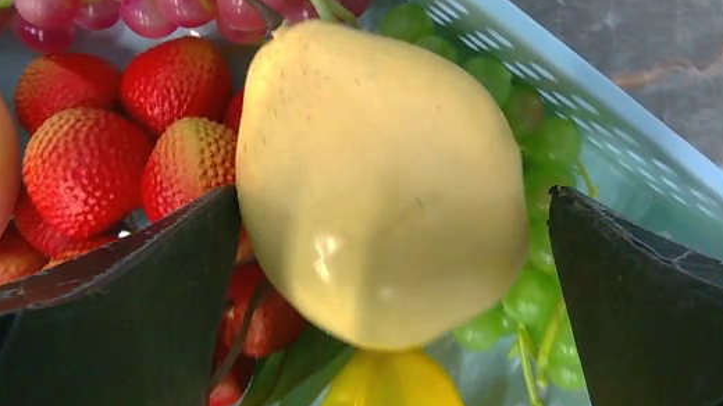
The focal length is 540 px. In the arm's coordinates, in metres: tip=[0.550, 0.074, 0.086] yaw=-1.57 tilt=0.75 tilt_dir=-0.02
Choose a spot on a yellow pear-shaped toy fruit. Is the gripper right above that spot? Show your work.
Yellow pear-shaped toy fruit: at (378, 164)
Going straight down, the gripper lands at: (392, 193)
Error right in the picture ≈ -0.003 m
Error up in the picture ≈ 0.014 m
Picture right, in the arm's axes = (cos(yaw), sin(yaw)) = (cos(-1.57), sin(-1.57)) = (0.001, -1.000)
Picture up, in the arm's axes = (-sin(yaw), cos(yaw)) = (1.000, 0.001)
Move = error right × picture right + error up × picture up = -0.003 × (0.001, -1.000) + 0.014 × (1.000, 0.001) = (0.014, 0.003) m
New position = tip + move = (0.550, 0.074) + (0.014, 0.003) = (0.564, 0.077) m
Length of the move = √(0.014² + 0.003²) = 0.014 m
Lined up (within 0.02 m)? 0.014 < 0.02, so yes
